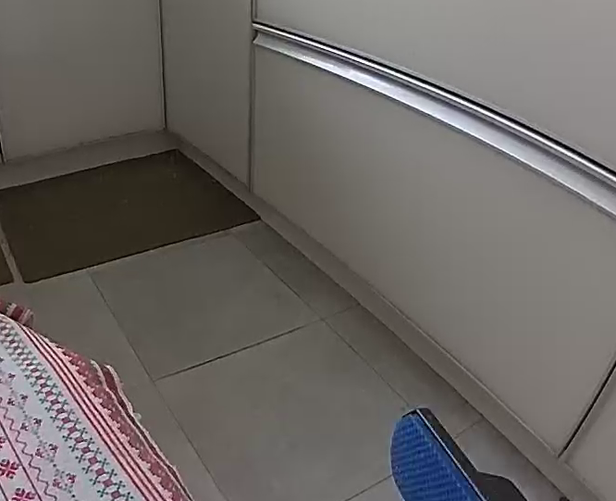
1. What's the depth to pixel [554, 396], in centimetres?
60.4
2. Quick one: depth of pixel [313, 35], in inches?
31.4
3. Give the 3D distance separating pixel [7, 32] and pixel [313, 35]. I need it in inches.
25.6
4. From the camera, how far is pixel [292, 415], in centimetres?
74.8
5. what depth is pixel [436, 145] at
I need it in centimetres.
67.2
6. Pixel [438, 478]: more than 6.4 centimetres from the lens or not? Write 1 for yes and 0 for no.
1
